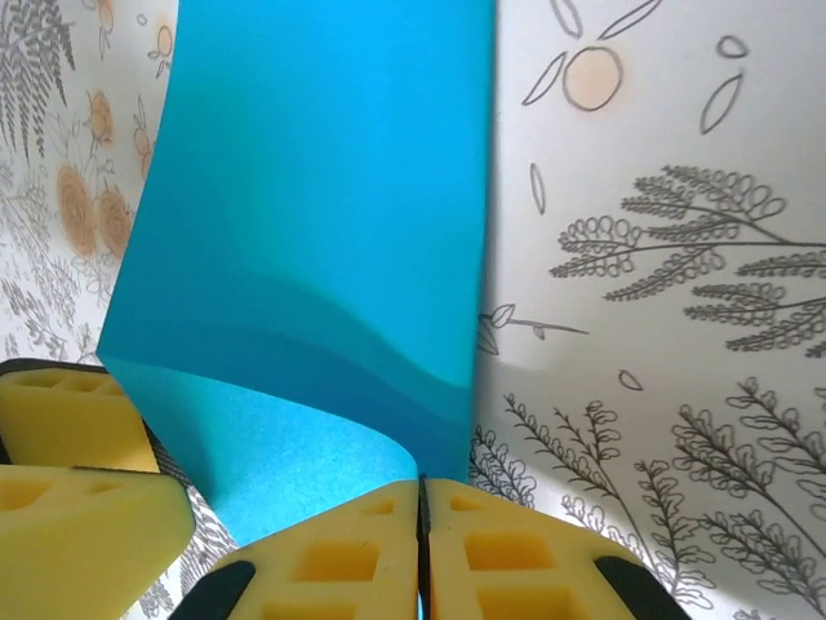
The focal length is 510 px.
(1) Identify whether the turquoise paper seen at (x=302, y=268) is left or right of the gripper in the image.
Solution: left
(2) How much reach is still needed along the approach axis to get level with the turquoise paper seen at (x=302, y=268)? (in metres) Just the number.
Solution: 0.041
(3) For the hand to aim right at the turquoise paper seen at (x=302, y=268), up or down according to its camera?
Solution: up
